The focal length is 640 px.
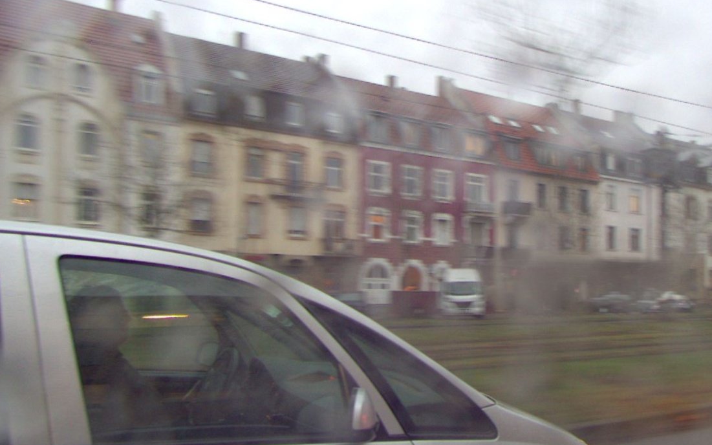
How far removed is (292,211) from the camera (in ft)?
132

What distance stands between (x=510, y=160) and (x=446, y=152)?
6290mm

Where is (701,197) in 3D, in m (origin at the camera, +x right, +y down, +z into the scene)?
(35.28, -2.52, 63.18)

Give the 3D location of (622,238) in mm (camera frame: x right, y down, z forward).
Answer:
(24390, 1411, 56753)

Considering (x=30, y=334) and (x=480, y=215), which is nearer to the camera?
(x=30, y=334)

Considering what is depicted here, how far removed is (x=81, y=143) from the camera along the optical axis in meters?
35.0

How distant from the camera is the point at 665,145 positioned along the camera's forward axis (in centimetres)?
2725

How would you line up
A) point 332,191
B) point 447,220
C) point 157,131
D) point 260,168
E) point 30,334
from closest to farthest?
point 30,334 < point 157,131 < point 260,168 < point 332,191 < point 447,220

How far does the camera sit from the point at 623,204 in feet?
187

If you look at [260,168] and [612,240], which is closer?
[260,168]

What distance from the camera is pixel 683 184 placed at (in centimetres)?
6178

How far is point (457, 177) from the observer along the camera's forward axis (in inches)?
1867

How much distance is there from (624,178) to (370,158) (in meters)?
27.1

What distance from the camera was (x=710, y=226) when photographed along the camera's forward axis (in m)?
63.7

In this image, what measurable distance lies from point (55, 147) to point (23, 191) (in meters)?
2.67

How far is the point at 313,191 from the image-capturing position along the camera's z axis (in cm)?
4112

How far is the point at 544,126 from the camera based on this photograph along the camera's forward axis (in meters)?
7.72

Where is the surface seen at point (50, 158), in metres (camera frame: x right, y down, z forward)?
(-15.60, -3.08, 34.27)

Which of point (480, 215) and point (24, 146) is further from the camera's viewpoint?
point (480, 215)

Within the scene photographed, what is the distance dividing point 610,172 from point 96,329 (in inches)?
2329

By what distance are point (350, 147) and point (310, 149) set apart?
3.23m

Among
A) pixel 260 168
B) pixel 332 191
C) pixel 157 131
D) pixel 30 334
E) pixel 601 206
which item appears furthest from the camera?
pixel 601 206

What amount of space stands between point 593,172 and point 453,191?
15708 millimetres
